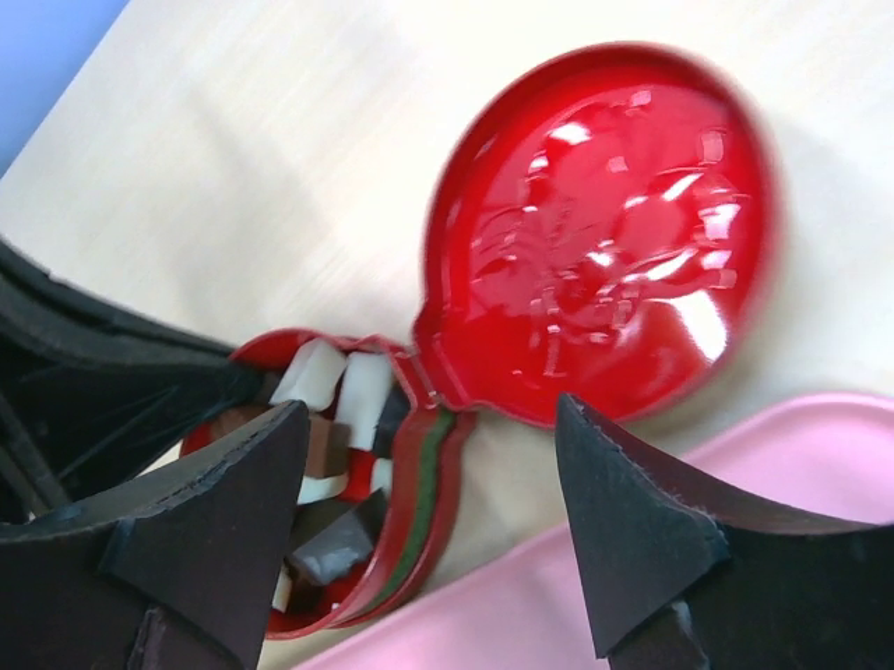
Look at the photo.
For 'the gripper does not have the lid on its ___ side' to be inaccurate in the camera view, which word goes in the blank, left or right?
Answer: Right
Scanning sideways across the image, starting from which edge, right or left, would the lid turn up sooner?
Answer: Right
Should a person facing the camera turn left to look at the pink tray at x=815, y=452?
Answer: Yes
